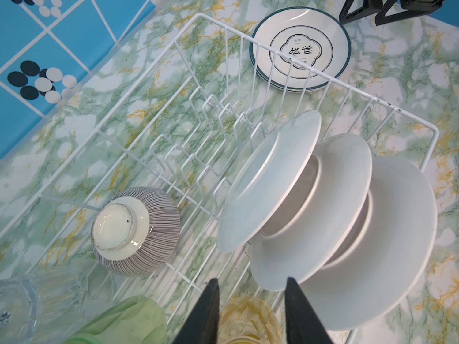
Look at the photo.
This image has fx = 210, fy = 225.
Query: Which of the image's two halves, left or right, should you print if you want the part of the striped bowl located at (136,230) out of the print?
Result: right
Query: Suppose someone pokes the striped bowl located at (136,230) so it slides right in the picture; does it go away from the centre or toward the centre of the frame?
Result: toward the centre
